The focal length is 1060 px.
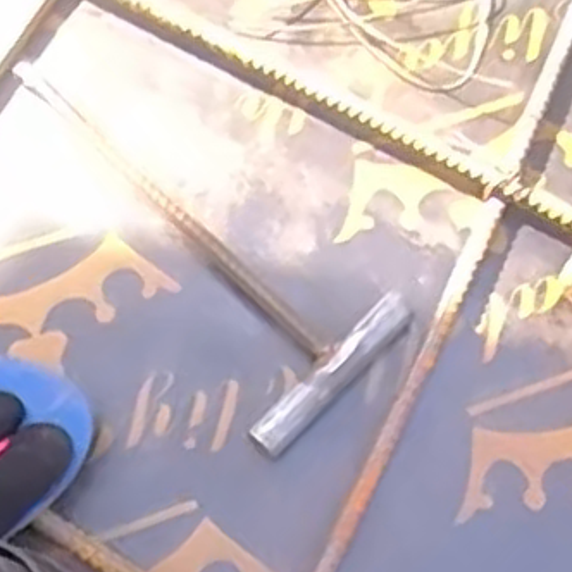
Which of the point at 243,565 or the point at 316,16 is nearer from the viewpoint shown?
the point at 243,565

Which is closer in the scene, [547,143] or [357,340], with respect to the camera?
[357,340]

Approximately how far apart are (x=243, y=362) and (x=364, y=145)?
0.516 ft

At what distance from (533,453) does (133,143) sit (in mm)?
302

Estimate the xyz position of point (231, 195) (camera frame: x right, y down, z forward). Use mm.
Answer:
(-33, -55, 648)

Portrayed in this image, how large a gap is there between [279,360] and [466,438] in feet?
0.38

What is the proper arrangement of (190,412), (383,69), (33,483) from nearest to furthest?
(33,483)
(190,412)
(383,69)

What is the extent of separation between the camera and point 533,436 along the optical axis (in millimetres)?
605

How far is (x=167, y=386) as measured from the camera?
2.006ft

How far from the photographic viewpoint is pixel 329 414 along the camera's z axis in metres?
0.61

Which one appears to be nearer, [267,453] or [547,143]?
[267,453]

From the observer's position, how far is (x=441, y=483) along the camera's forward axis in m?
0.59

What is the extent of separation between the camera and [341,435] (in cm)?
60.5

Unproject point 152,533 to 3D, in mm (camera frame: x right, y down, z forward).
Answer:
(-72, 134, 586)

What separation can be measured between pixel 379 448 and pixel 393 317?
0.07m

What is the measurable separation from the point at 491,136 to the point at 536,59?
66mm

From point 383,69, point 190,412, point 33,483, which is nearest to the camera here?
point 33,483

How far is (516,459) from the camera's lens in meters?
0.60

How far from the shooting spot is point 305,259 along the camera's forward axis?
2.101ft

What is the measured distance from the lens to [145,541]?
0.58 m

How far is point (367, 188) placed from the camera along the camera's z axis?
651mm

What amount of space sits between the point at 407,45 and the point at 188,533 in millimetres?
334

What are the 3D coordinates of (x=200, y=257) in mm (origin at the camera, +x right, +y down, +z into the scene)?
(-51, -17, 638)
